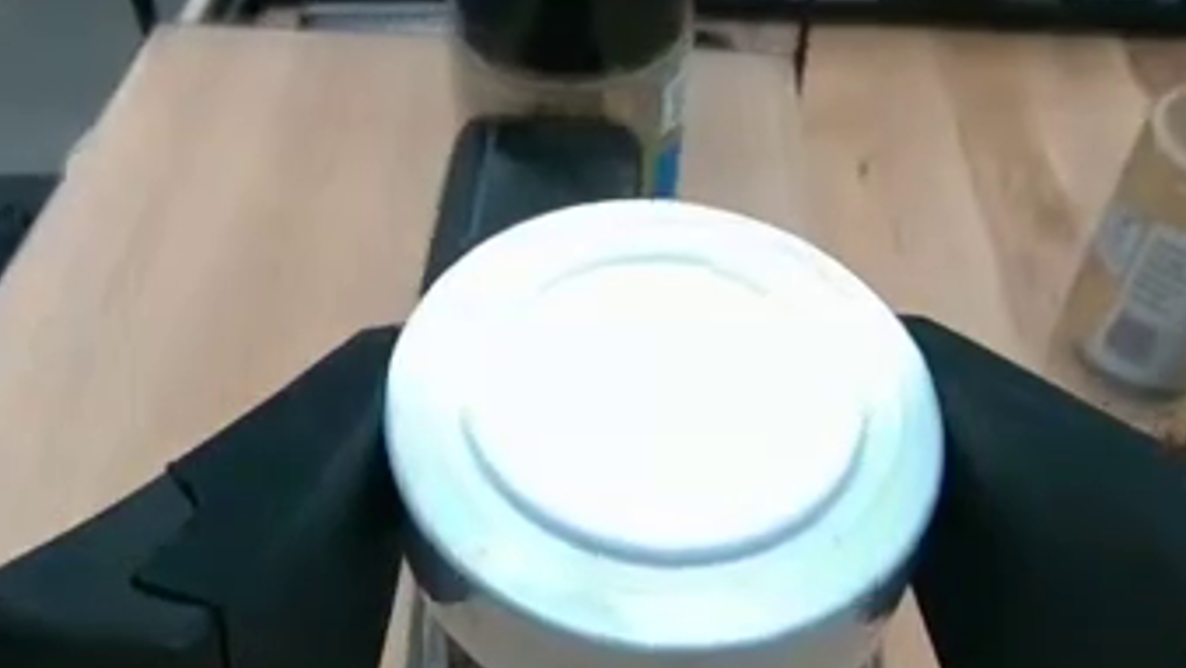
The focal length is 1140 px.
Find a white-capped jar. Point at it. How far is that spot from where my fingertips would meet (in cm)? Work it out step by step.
Where the fingertips would meet: at (656, 378), depth ≈ 11.0 cm
White-capped jar: at (662, 410), depth ≈ 9.3 cm
Ahead = object depth - fingertip depth = 9.3 - 11.0 = -1.7 cm
Right of the fingertips ≈ -0.1 cm
Down from the fingertips ≈ 0.0 cm
Distance = √(ahead² + right² + down²) = √((-1.7)² + (-0.1)² + 0.0²) = 1.7 cm
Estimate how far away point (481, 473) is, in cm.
9.0
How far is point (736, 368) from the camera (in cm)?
9.6
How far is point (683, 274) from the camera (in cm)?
10.4
